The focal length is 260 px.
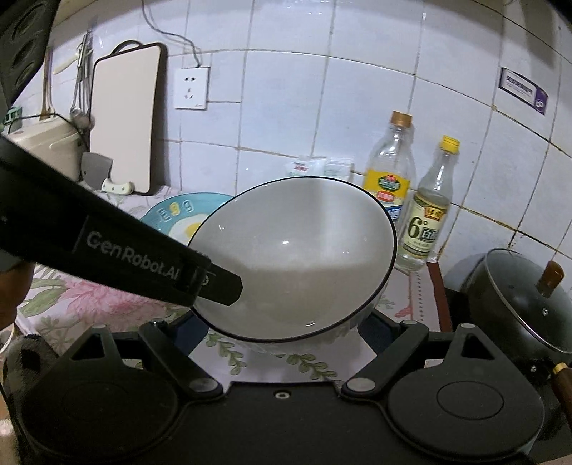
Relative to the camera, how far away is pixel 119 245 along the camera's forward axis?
0.184ft

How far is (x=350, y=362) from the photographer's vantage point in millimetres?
291

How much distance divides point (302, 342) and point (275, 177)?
18.17 inches

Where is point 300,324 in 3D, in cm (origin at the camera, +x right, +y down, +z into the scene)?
(1.1, 4.4, 14.7)

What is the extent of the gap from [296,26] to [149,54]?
33.2cm

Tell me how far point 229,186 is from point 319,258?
1.458 ft

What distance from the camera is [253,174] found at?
53.4 cm

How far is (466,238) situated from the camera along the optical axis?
446mm

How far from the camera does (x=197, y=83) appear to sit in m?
0.451

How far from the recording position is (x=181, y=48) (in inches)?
16.43

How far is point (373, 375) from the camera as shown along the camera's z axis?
6.1cm

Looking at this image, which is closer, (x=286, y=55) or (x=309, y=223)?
(x=309, y=223)

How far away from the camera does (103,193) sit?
21.83 inches

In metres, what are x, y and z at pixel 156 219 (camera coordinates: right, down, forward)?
(-0.219, -0.051, 0.429)

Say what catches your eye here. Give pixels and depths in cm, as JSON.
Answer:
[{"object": "cutting board", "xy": [125, 118], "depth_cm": 50.5}]

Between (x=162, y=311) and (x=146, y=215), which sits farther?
(x=146, y=215)

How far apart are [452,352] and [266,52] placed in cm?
51.1

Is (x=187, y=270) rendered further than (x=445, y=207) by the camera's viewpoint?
No
